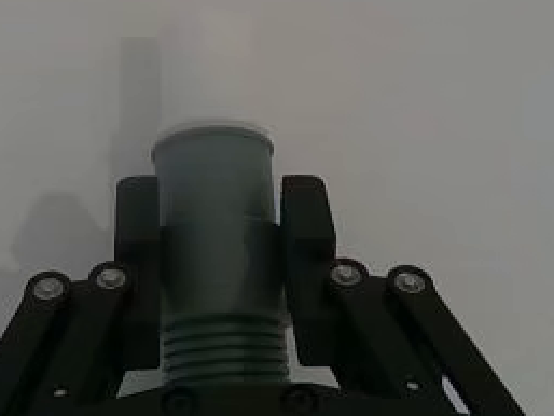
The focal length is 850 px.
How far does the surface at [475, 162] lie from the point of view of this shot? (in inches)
Close to 8.2 in.

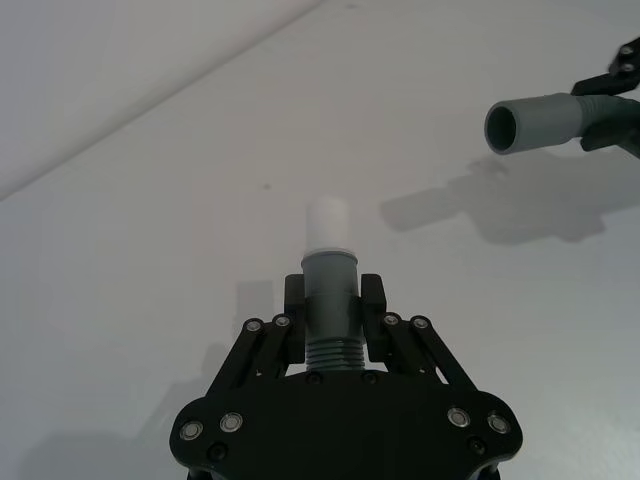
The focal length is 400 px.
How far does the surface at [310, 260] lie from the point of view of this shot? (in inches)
Close to 6.7 in.

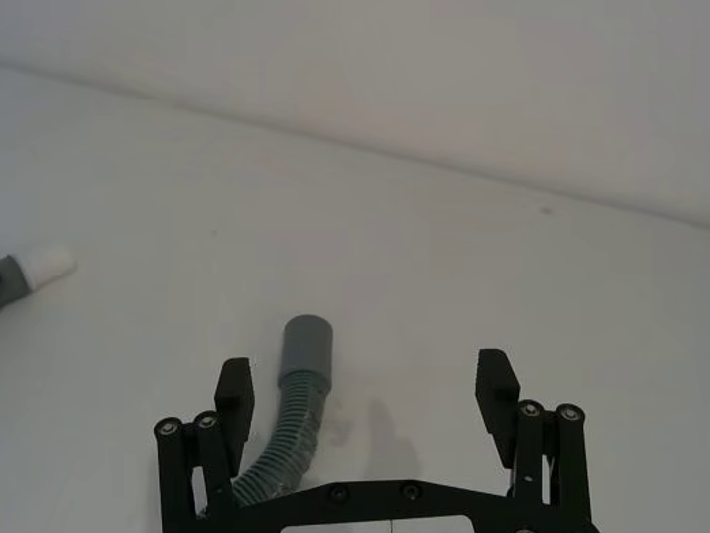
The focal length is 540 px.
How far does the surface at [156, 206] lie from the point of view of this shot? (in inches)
Close to 15.3 in.

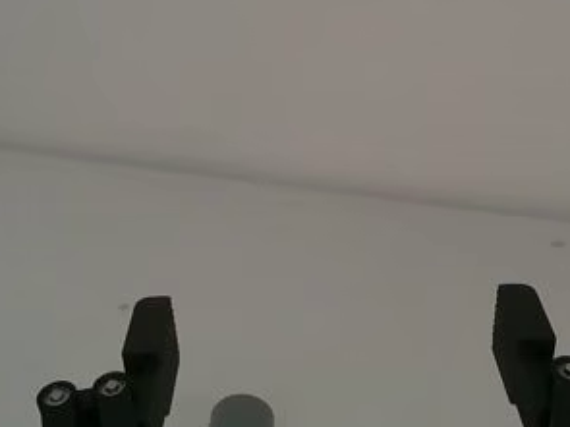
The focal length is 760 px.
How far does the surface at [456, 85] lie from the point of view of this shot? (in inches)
Close to 20.5 in.

